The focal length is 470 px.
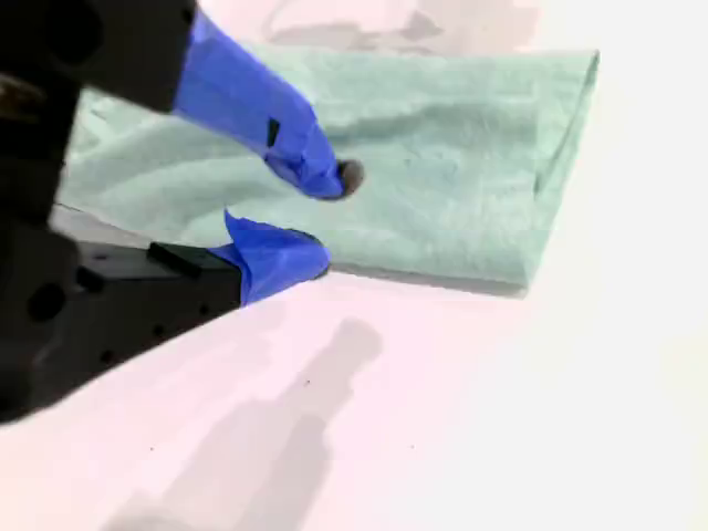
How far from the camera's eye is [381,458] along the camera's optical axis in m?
0.145

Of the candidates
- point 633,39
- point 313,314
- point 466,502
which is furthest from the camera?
point 633,39

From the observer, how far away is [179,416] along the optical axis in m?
0.165

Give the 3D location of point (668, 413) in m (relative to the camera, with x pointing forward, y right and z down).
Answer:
(0.141, 0.083, 0.050)

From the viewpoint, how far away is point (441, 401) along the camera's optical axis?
15.3 cm

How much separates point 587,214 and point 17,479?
22.7 cm

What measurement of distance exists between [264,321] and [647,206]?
0.157 metres

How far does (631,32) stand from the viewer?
0.257 metres

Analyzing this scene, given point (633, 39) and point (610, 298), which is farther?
point (633, 39)

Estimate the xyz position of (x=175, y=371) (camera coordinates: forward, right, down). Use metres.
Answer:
(0.177, -0.075, 0.047)

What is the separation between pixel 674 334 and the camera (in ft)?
0.509

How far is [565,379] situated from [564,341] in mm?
15

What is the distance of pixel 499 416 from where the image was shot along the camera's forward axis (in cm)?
14.7

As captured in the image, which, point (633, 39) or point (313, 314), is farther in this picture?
point (633, 39)

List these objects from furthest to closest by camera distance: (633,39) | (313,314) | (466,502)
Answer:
(633,39) > (313,314) > (466,502)

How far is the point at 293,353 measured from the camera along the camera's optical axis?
0.173 meters

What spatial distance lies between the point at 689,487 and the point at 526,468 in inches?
1.58

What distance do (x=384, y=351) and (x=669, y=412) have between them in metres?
0.087

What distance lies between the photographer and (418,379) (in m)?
0.159

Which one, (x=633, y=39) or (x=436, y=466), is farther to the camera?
(x=633, y=39)

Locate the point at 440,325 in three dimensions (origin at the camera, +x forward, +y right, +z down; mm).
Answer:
(170, 22, 28)

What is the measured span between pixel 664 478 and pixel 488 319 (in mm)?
67

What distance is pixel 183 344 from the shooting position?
0.184 metres
